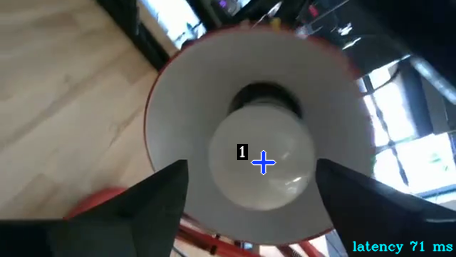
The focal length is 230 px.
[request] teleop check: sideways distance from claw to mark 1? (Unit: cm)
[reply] 0.5 to the right
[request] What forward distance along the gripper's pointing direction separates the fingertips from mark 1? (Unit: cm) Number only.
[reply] 0.7
